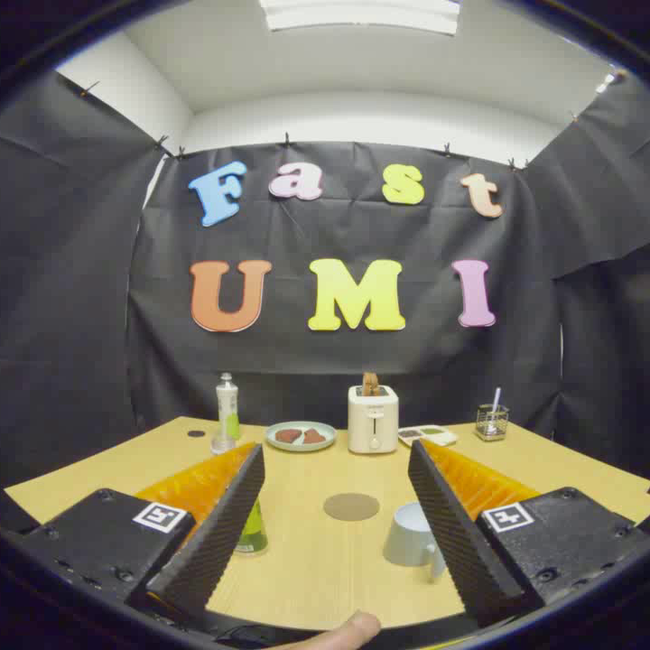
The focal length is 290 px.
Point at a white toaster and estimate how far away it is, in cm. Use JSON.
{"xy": [373, 418], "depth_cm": 69.0}
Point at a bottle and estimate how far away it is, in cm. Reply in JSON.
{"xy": [251, 534], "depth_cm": 24.4}
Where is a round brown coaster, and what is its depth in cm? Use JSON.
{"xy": [352, 506], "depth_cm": 41.2}
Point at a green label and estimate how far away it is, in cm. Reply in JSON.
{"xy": [234, 425], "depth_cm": 76.1}
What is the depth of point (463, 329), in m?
1.066
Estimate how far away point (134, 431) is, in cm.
89.5
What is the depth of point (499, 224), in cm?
110.7
